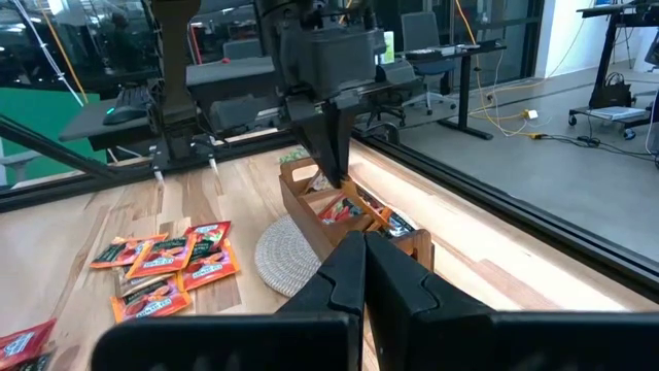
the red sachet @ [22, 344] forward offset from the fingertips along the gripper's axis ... 14 centimeters.
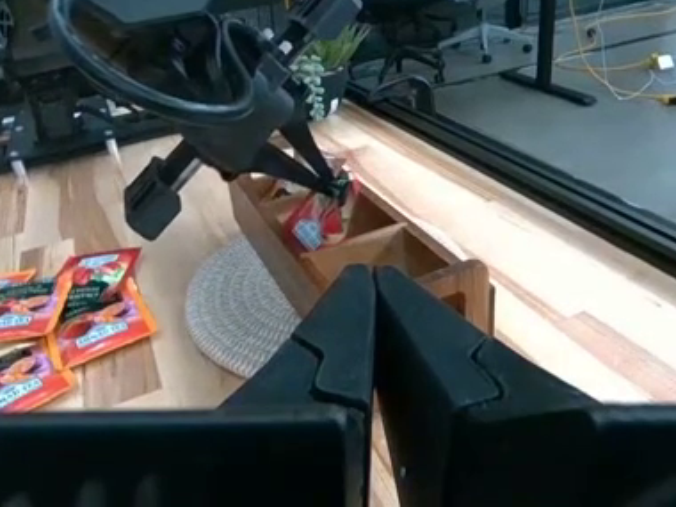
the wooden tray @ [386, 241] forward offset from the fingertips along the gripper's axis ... 22 centimeters.
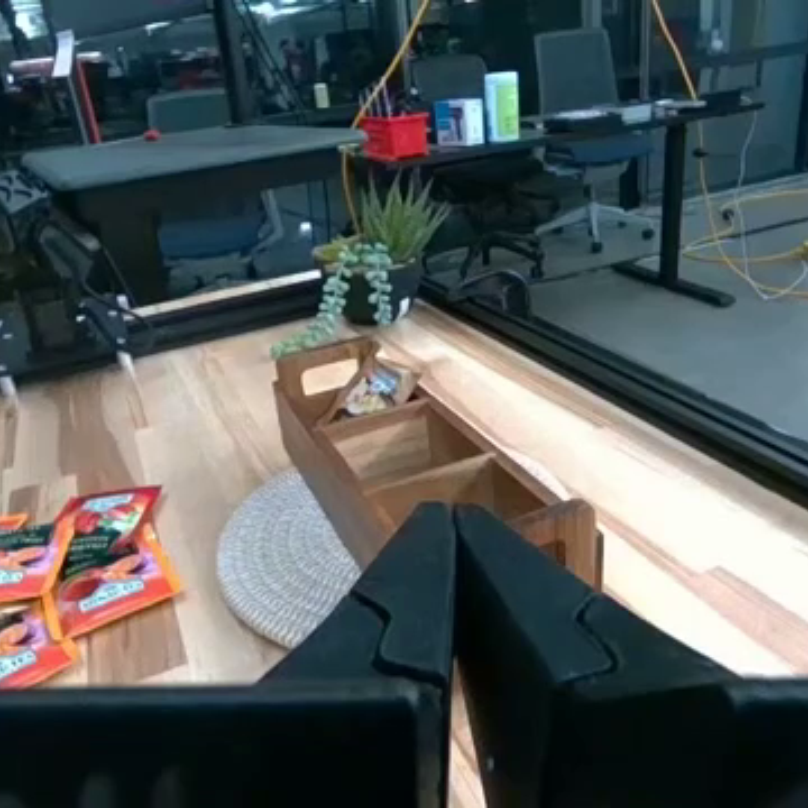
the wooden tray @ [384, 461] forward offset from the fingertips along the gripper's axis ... 28 centimeters.
